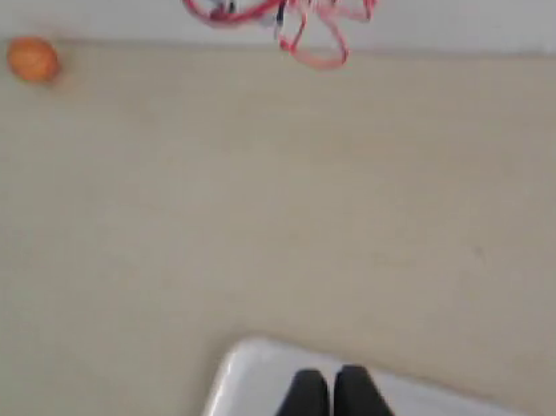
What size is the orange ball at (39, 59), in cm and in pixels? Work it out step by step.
True span: about 6.1 cm
Opposite edges: (7, 59), (57, 59)
Span in the image = 57 - 7 = 50 px
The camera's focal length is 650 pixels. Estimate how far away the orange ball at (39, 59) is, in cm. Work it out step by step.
Distance = focal length * true span / span in the image = 650 * 6.1 / 50 = 79.3 cm
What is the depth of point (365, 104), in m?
0.56
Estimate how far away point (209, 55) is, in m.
0.70
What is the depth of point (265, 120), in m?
0.62
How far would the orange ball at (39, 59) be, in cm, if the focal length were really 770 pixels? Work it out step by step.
Distance = focal length * true span / span in the image = 770 * 6.1 / 50 = 93.9 cm
